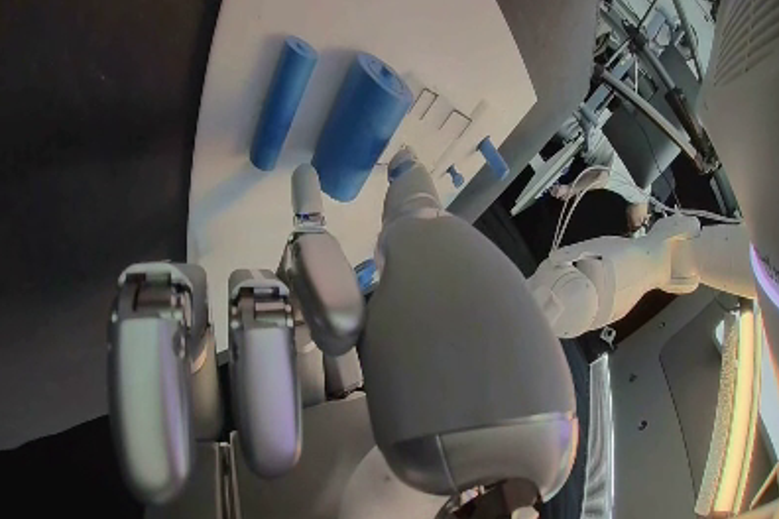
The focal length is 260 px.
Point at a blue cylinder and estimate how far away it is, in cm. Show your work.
Position in the image: (294, 67)
Endpoints: (261, 167), (303, 42)
Apparent size = √((303 - 261)² + (167 - 42)²) = 132 px
Actual size ≈ 4.9 cm
Depth = focal length × actual size / apparent size = 260 × 4.9 / 132 = 9.7 cm
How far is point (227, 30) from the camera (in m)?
0.076
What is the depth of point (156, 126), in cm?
8.5
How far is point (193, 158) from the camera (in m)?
0.104
